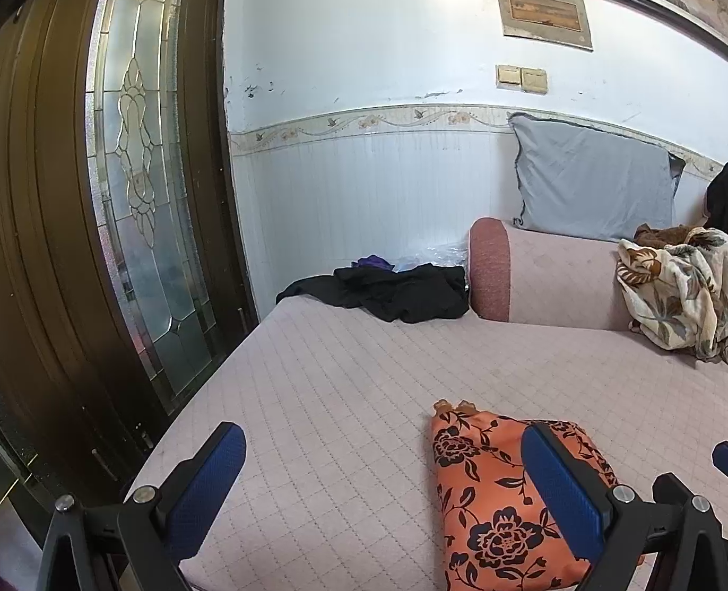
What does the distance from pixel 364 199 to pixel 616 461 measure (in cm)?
98.3

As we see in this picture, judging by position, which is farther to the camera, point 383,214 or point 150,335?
point 383,214

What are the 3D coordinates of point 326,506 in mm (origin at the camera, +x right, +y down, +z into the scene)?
(-49, 251, 331)

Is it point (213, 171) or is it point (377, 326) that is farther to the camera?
point (213, 171)

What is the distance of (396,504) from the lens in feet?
1.074

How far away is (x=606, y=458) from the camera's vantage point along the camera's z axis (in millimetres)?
329

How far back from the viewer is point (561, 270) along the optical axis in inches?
27.33

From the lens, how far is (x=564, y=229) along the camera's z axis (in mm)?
764

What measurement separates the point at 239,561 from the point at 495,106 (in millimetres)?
1158

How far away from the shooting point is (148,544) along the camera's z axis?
4.2cm

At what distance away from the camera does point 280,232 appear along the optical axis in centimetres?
119.0

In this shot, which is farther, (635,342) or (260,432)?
(635,342)

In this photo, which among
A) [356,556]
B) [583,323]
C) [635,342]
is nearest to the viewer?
[356,556]

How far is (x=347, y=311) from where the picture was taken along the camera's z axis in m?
0.797

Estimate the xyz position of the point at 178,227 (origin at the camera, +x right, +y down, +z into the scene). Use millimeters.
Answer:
(-560, -216, 861)

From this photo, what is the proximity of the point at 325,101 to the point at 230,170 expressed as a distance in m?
0.398

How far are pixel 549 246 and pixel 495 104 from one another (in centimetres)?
46.9

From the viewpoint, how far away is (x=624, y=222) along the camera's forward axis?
69.8cm

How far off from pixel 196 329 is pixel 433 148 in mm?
937

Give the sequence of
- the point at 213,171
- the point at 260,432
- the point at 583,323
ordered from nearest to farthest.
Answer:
the point at 260,432
the point at 583,323
the point at 213,171

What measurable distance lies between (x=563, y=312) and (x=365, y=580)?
712 millimetres

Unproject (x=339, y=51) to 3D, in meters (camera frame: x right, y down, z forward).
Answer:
(-0.092, -0.817, 0.862)

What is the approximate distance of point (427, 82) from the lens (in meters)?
0.843
